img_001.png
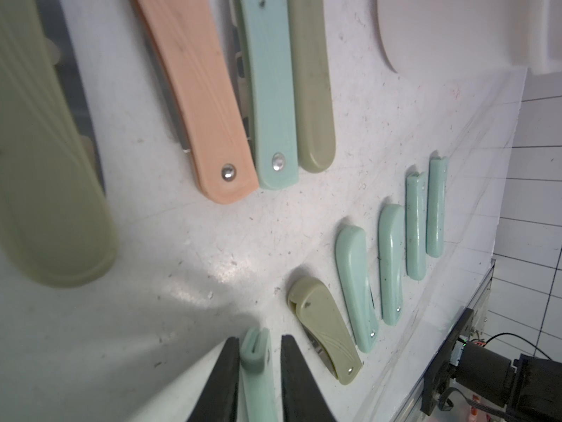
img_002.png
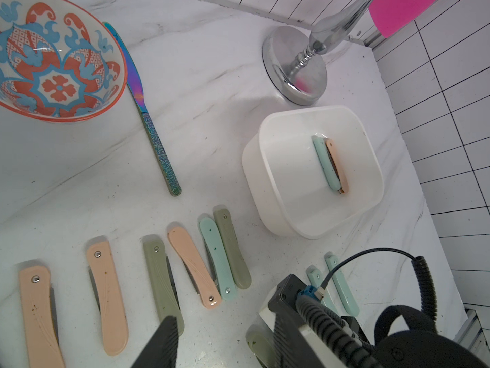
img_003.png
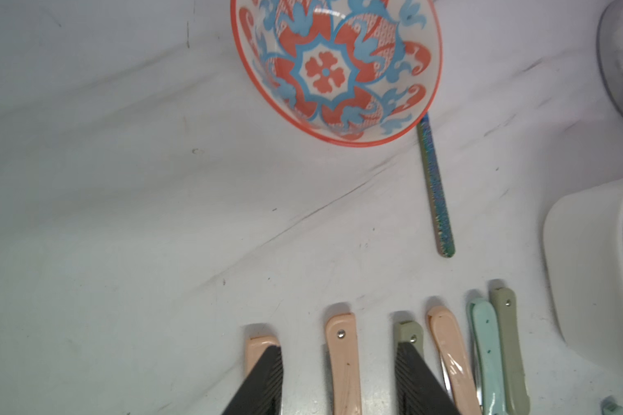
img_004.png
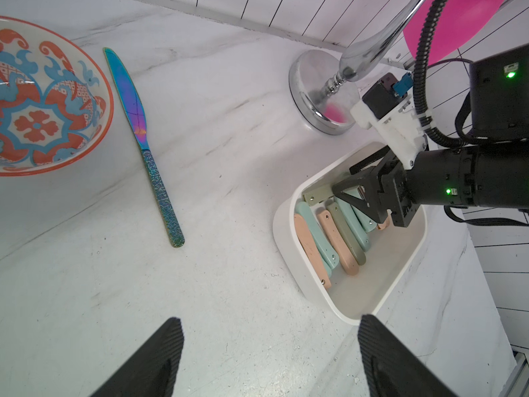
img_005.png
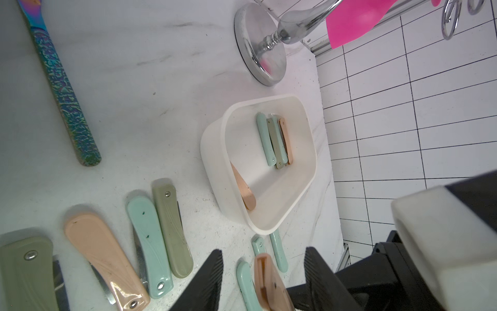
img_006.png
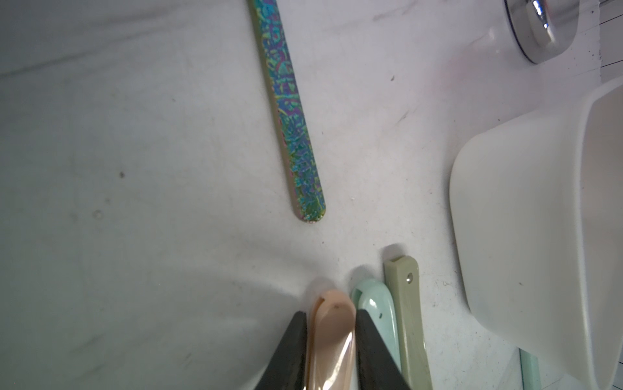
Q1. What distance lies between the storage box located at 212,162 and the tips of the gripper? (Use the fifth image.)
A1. 0.132 metres

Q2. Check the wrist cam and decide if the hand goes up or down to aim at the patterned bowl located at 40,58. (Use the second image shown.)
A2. up

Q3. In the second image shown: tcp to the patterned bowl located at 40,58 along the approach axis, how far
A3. 0.207 metres

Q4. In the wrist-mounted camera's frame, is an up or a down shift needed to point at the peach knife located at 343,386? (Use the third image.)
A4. down

